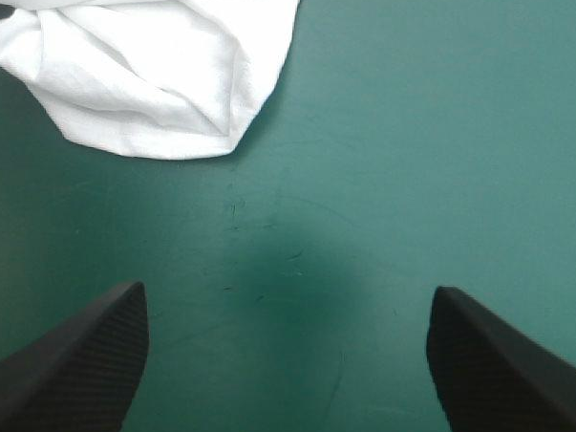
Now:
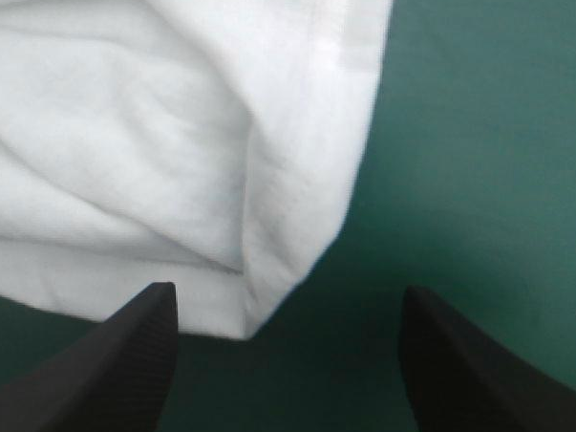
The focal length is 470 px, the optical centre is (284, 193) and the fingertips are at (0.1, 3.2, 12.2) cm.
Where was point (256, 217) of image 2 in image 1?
[237, 91]
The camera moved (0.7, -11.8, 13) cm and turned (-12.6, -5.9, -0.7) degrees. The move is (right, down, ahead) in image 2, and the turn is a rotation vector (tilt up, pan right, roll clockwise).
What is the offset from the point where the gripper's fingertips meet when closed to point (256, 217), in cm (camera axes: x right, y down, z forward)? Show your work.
In image 1: (237, 91)
Lens distortion: small
With the camera's turn undone = (237, 91) rotated by (12.6, 5.9, 0.7) degrees = (286, -24)
Parallax in y = -24 - 217 = -241 px
Pixels from centre = -24 - 193 = -217 px
Depth = (focal length * move down - pixels from centre * move ahead) / parallax = (470 * (-11.8) - (-217) * 13) / (-241) = (-5546 - (-2821)) / (-241) = -2725 / (-241) = 11.3 cm
Right of the camera = (x - centre x) * depth / focal length = (256 - 284) * 11.3 / 470 = -0.7 cm
Down from the camera = (y - centre y) * depth / focal length = (217 - 193) * 11.3 / 470 = 0.6 cm
Offset = (right, down, depth) - fingertips = (-0.7, 0.6, 11.3) - (0.1, 3.2, 12.2) = (-0.8, -2.6, -0.9) cm
Would closing now pinch that exact spot? no
